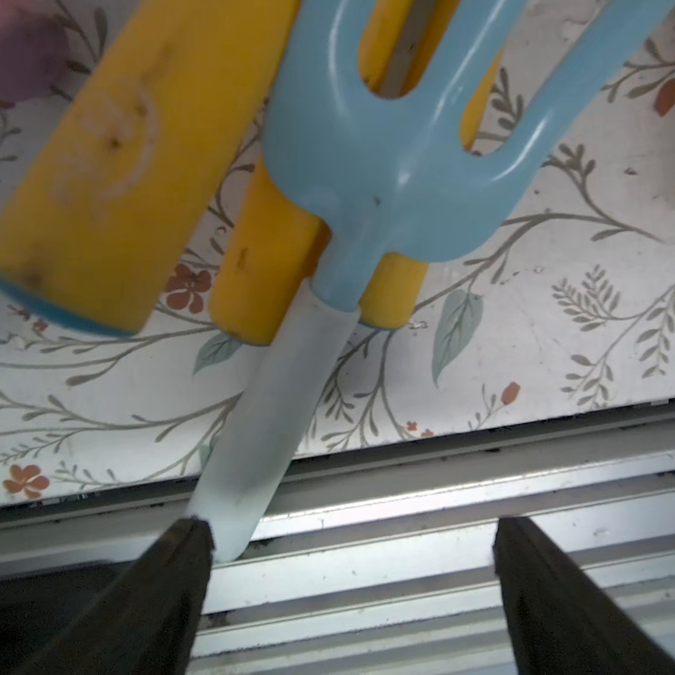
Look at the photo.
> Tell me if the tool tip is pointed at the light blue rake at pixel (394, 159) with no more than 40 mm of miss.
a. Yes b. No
b.
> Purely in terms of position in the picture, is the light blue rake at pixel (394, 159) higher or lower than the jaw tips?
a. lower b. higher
b.
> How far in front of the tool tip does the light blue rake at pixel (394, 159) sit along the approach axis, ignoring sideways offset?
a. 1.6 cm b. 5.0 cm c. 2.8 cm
c.
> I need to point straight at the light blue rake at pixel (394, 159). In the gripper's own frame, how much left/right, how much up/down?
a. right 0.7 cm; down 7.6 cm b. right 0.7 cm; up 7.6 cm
b.
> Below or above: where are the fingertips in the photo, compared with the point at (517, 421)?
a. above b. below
b.
